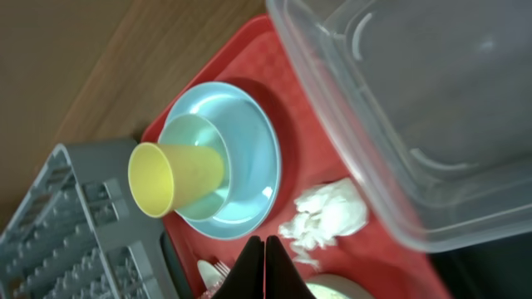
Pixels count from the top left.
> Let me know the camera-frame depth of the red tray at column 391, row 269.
9.5 in
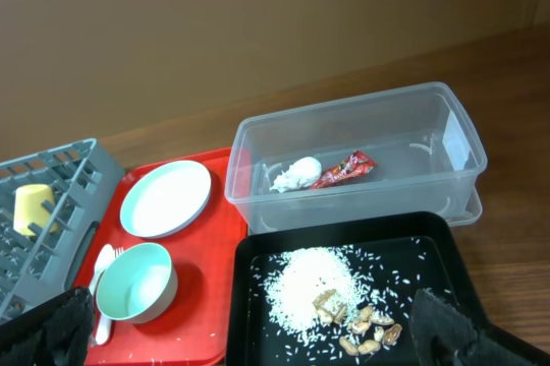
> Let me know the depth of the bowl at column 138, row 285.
20.2 in
